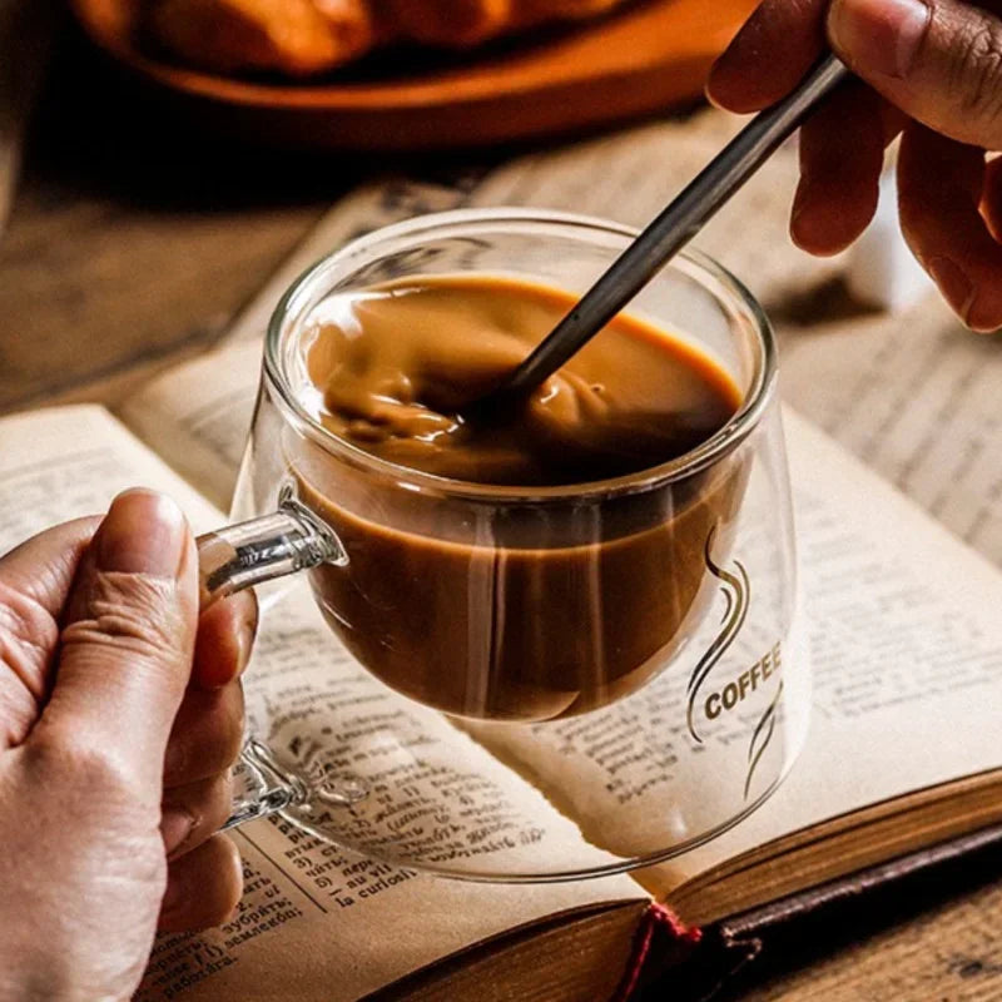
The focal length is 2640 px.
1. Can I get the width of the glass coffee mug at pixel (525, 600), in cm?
9.6
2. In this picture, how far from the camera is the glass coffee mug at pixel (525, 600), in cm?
39.9
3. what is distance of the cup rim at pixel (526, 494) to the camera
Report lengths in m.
0.385
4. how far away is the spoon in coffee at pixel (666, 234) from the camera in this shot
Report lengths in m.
0.402
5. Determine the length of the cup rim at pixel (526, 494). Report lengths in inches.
3.0
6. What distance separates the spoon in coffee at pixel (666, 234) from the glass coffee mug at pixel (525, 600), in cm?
6.0
